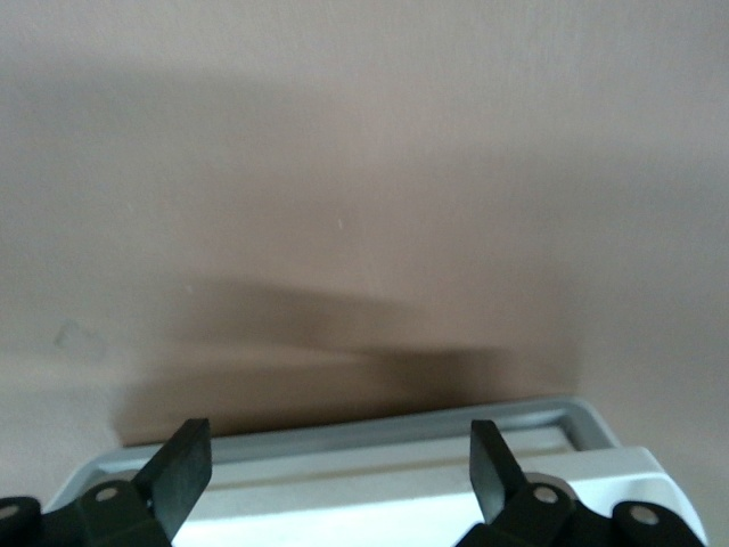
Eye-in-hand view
the shallow white tray-like plastic drawer near (x=400, y=439) camera distance (inches) = 9
camera-to-spot at (x=10, y=409) distance (inches) = 10
the spot at (x=608, y=87) camera range (inches) = 7
the spot at (x=601, y=291) camera depth (inches) = 8
